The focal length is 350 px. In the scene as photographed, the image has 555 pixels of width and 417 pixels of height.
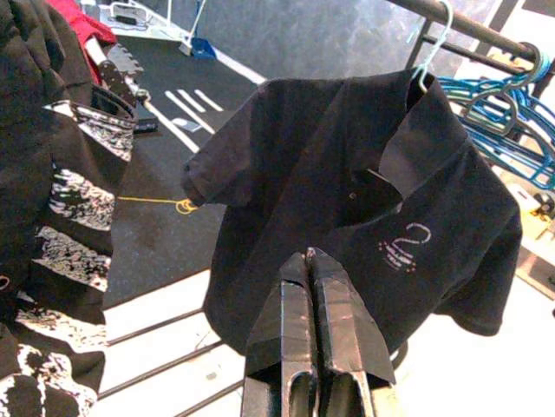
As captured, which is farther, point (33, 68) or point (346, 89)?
point (346, 89)

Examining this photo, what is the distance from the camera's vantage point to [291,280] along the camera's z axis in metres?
0.088

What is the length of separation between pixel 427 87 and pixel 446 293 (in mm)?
308

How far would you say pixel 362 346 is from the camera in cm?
6.9

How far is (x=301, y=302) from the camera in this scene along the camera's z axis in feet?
0.263

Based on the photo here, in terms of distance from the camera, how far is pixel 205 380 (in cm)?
82.8

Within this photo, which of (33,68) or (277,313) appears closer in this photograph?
(277,313)

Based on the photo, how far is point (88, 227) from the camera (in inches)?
12.30

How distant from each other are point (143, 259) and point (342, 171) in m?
0.777

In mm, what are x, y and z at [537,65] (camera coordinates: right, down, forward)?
(386, -210, 520)

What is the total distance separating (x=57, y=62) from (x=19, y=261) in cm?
15.9

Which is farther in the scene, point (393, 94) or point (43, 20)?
point (393, 94)

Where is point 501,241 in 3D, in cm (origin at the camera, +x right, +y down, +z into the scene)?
(30.0, 4.7, 46.8)

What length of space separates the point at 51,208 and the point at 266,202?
0.339m

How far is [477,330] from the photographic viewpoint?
1.792ft

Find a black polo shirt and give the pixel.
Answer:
(364,208)

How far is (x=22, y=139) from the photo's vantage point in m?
0.232

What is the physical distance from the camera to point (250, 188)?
55.4 centimetres
